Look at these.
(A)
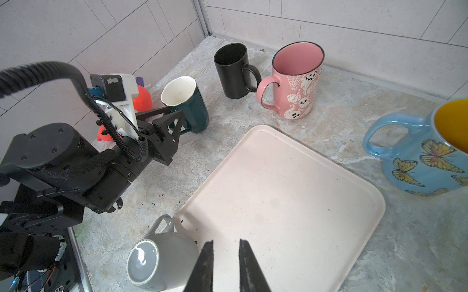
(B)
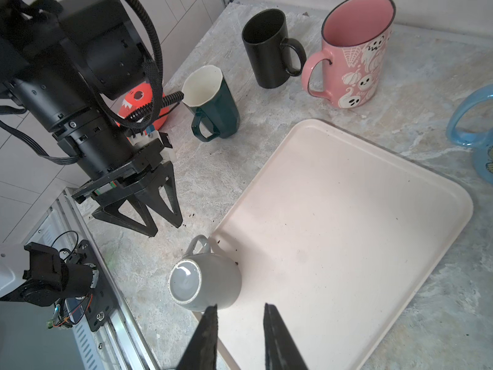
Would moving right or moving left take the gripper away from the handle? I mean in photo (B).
Left.
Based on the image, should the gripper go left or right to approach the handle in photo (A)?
Right.
